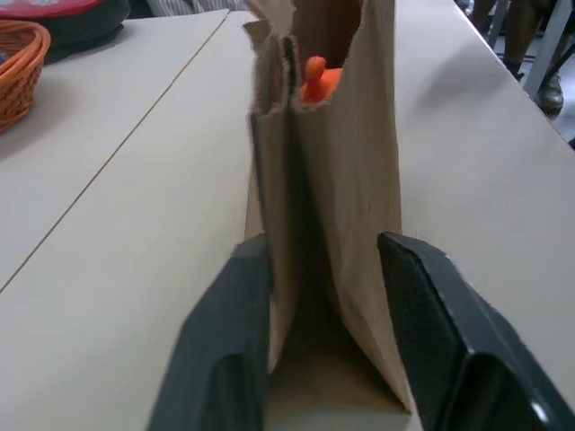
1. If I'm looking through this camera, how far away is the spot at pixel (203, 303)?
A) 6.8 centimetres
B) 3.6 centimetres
A
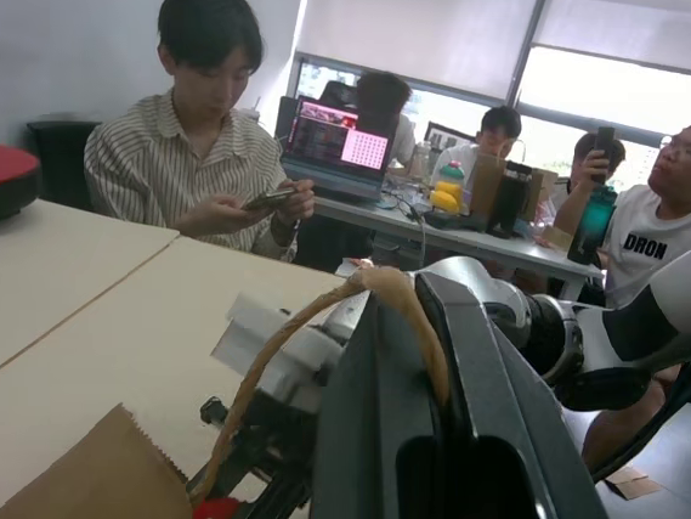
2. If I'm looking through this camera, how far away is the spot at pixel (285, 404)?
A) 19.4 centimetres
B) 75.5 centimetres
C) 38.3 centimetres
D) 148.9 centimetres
A
